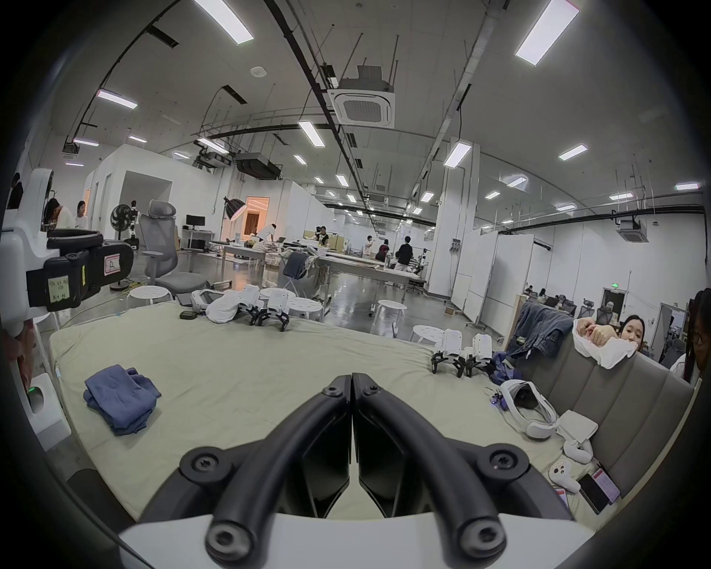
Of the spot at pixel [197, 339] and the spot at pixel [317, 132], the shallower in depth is the spot at pixel [197, 339].
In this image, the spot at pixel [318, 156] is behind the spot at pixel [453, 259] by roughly 0.96 metres.
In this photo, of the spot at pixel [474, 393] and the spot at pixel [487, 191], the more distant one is the spot at pixel [487, 191].
